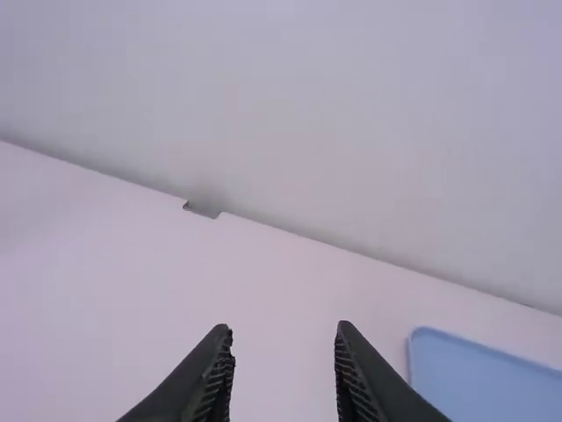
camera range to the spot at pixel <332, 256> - 22.7 in
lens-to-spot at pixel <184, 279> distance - 18.3 in
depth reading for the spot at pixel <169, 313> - 16.2 in
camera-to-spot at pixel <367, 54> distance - 18.6 in
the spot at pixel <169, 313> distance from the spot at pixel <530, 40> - 21.9 in
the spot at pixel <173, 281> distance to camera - 17.9 in
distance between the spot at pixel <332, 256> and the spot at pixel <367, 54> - 12.2 in
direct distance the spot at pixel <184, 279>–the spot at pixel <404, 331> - 12.0 in
